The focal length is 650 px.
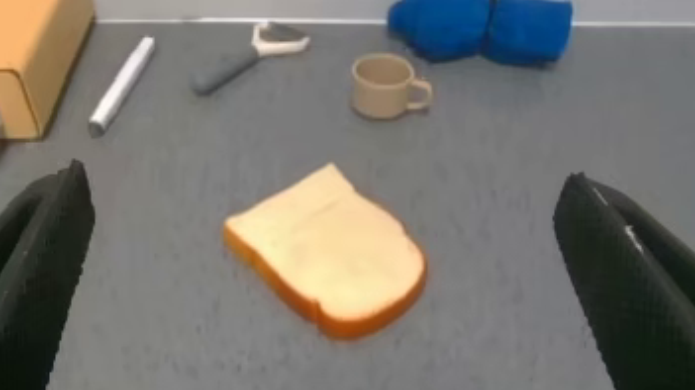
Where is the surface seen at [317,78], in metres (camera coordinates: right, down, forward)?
(-0.031, -0.114, 0.636)

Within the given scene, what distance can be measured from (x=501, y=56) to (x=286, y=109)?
224mm

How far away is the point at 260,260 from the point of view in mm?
452

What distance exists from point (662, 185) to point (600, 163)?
0.161 ft

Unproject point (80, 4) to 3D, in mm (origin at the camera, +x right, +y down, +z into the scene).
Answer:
(-274, -195, 638)

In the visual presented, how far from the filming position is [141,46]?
0.64 m

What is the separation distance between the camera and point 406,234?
18.93 inches

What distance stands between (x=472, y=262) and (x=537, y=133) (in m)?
0.17

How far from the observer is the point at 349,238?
1.523 ft

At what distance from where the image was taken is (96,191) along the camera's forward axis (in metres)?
0.51

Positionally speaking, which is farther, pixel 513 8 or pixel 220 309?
pixel 513 8

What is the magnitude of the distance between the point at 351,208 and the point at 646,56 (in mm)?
388

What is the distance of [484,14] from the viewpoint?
64.1 cm

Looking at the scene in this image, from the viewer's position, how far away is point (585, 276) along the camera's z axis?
119 millimetres

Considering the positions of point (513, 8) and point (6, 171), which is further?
point (513, 8)

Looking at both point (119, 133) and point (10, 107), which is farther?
point (119, 133)

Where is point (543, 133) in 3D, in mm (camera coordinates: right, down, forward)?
(171, -53, 592)

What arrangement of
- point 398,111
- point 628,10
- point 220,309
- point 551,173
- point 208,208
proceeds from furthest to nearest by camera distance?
point 628,10 → point 398,111 → point 551,173 → point 208,208 → point 220,309

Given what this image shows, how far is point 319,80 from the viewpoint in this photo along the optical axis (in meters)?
0.63

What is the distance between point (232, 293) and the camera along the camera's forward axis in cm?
44.8

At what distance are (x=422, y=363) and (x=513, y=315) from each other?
0.249 ft

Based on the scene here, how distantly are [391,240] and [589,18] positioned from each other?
0.41 meters

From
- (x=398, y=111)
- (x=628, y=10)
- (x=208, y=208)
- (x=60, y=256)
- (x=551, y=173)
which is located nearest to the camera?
(x=60, y=256)
